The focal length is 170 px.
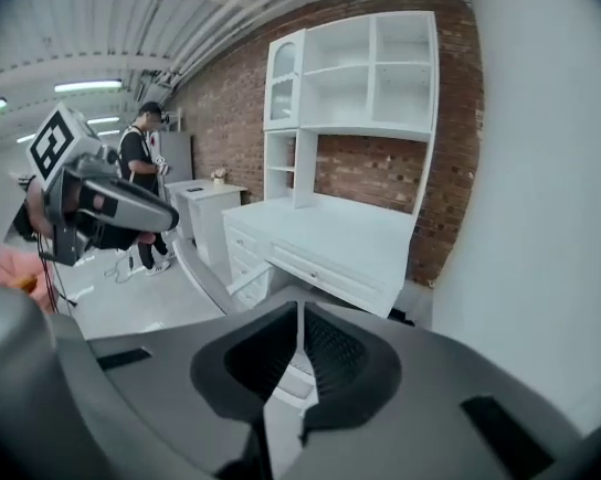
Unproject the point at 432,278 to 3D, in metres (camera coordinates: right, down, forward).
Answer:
(0.901, 0.288, 0.961)

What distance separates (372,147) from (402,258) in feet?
2.394

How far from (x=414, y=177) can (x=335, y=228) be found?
1.961 feet

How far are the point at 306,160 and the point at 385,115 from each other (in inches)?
21.44

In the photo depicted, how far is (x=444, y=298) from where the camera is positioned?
2.331ft

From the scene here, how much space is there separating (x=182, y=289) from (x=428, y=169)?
6.223 feet

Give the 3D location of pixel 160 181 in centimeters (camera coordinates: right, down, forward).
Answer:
(-211.9, -82.4, 198.2)

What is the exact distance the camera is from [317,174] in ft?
3.933

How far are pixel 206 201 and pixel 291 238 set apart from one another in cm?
108.3

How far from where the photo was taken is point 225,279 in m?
1.469

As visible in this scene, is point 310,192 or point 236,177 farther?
point 236,177

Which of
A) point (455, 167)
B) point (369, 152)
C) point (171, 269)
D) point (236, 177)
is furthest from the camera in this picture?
point (236, 177)

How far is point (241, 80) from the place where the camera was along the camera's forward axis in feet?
4.061

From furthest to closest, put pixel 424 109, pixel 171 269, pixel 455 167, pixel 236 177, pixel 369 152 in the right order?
pixel 236 177, pixel 171 269, pixel 369 152, pixel 455 167, pixel 424 109

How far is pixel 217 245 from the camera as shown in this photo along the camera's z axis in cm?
158.9

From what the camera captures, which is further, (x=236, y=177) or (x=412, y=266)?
(x=236, y=177)

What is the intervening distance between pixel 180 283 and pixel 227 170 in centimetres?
136.7

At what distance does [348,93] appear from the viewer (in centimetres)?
76.6

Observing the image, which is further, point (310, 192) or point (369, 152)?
point (310, 192)

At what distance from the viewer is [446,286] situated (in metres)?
0.736

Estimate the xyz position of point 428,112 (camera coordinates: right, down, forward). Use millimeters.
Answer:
(666, -646, 575)

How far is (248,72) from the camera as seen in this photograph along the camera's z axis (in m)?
1.159

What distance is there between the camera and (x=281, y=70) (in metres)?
0.744
